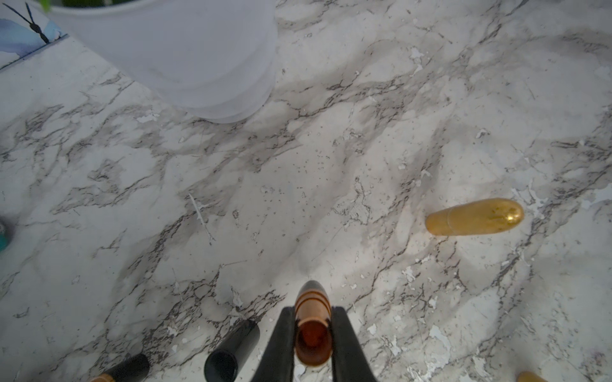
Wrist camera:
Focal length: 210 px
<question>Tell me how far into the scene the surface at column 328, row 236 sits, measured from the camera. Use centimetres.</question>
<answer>17.6 centimetres.</answer>
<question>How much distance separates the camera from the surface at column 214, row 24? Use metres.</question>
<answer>0.105 metres.</answer>
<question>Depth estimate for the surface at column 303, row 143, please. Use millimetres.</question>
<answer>193 millimetres.</answer>
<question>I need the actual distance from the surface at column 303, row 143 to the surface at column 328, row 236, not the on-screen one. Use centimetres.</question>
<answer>8.0 centimetres.</answer>
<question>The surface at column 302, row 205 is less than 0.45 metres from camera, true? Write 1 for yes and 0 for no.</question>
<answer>1</answer>
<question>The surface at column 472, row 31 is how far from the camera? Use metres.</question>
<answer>0.206 metres.</answer>
